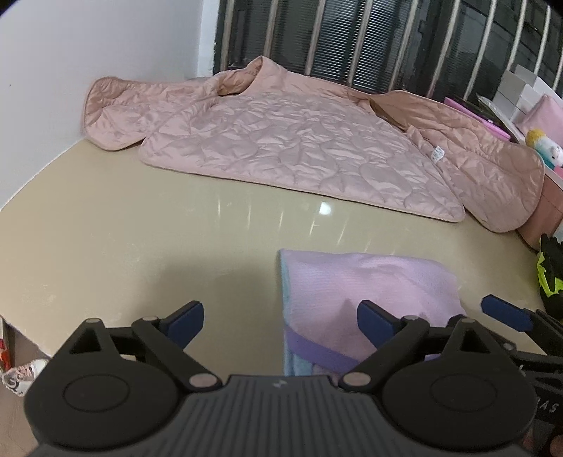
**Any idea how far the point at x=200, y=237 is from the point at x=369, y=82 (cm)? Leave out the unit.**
78

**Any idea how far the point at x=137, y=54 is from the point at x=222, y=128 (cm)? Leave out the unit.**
36

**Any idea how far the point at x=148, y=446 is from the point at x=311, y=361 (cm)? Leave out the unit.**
12

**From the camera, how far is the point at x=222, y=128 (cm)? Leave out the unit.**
40

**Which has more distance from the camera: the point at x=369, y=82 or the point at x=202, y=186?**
point at x=369, y=82

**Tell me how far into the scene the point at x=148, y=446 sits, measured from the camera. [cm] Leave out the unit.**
3

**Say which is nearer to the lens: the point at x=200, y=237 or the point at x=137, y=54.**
point at x=200, y=237

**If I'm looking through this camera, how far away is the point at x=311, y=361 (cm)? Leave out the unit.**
14

